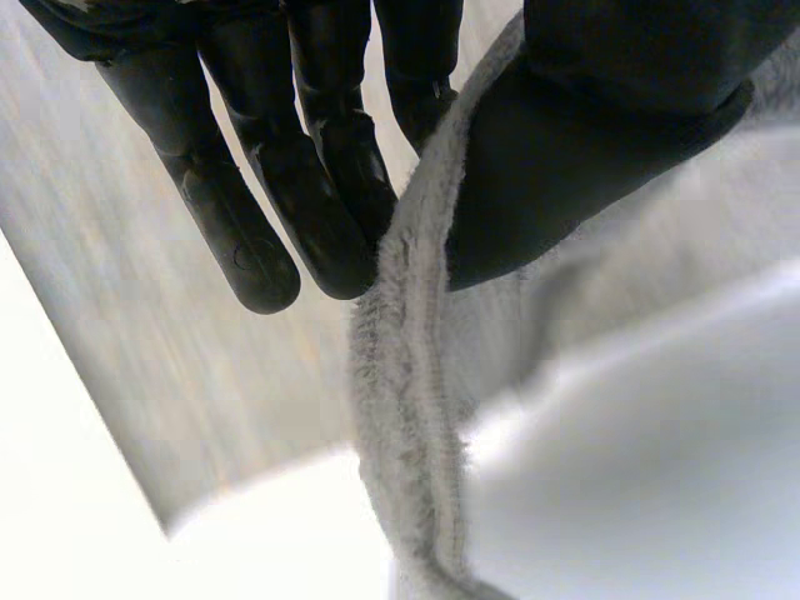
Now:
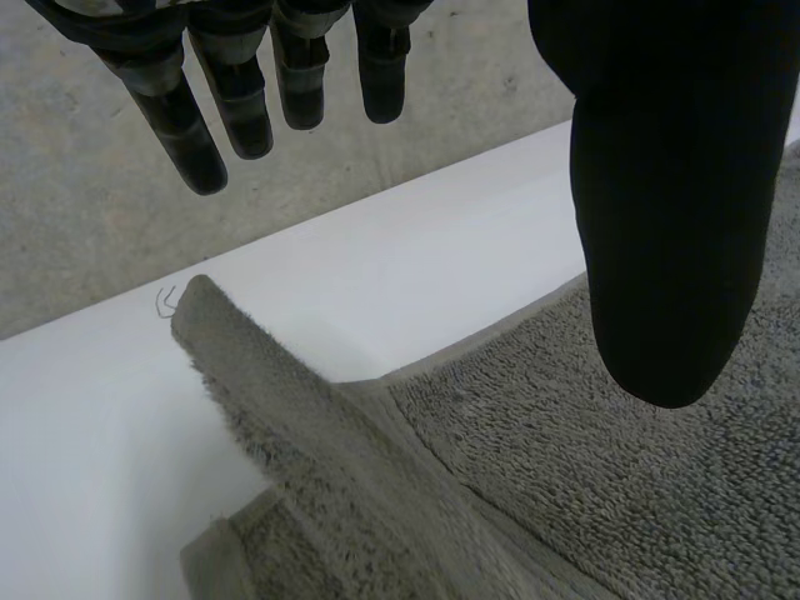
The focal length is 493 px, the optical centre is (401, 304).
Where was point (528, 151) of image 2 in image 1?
[704, 324]
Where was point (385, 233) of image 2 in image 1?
[550, 416]
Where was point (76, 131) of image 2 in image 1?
[328, 340]
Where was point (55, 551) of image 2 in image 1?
out of view
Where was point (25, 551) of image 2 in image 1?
out of view
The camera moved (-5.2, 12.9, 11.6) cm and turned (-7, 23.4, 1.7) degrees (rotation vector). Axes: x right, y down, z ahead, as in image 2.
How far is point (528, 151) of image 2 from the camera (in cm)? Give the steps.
In image 1: (704, 324)
Lens distortion: small
Corrected for the turn = (704, 324) rotated by (7, -23.4, -1.7) degrees = (472, 259)
Shift in y = 259 − 151 = 108 px
Pixels from centre = 259 − 304 = -45 px
Depth = (focal length × move down − pixels from centre × move ahead) ÷ shift = (493 × 12.9 − (-45) × 11.6) ÷ 108 = (6359.7 − (-522)) ÷ 108 = 6881.7 ÷ 108 = 63.7 cm
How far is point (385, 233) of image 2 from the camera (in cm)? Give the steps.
In image 1: (550, 416)
Lens distortion: small
Corrected for the turn = (550, 416) rotated by (7, -23.4, -1.7) degrees = (345, 349)
Shift in y = 349 − 233 = 116 px
Pixels from centre = 349 − 304 = 45 px
Depth = (focal length × move down − pixels from centre × move ahead) ÷ shift = (493 × 12.9 − 45 × 11.6) ÷ 116 = (6359.7 − 522) ÷ 116 = 5837.7 ÷ 116 = 50.3 cm
